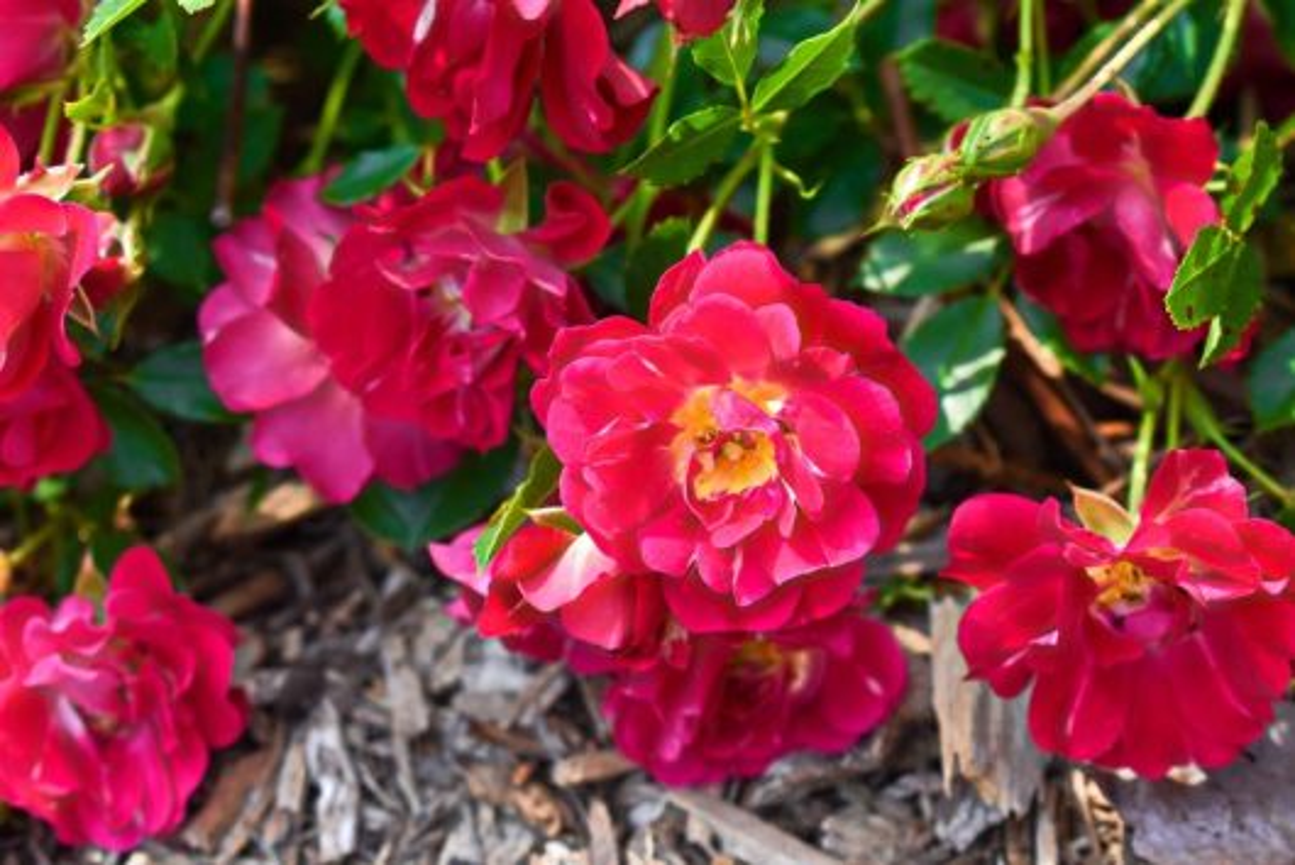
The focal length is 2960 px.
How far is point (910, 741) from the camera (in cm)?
50.5
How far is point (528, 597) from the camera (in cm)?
43.4
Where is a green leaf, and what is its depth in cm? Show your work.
Pixel: (436, 502)
Edge pixels: (365, 526), (511, 472)
Span in the image = √((511 - 365)² + (526 - 472)²) = 156 px
Actual span ≈ 2.7 cm
Distance from the camera = focal length · actual span / span in the image = 2960 · 2.7 / 156 = 51.2 cm
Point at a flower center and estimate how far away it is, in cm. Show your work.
Pixel: (724, 445)
Edge pixels: (697, 497), (756, 384)
Span in the image = √((756 - 697)² + (497 - 384)²) = 127 px
Actual span ≈ 1.8 cm
Distance from the camera = focal length · actual span / span in the image = 2960 · 1.8 / 127 = 42.0 cm
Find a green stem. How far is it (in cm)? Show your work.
Pixel: (1144, 436)
Edge pixels: (1137, 511), (1139, 365)
Span in the image = √((1139 - 1137)² + (511 - 365)²) = 146 px
Actual span ≈ 2.4 cm
Distance from the camera = focal length · actual span / span in the image = 2960 · 2.4 / 146 = 48.7 cm
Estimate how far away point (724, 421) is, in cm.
41.6
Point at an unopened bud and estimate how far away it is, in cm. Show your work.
Pixel: (1005, 140)
Edge pixels: (961, 162), (1051, 116)
Span in the image = √((1051 - 961)² + (162 - 116)²) = 101 px
Actual span ≈ 1.5 cm
Distance from the camera = focal length · actual span / span in the image = 2960 · 1.5 / 101 = 44.0 cm
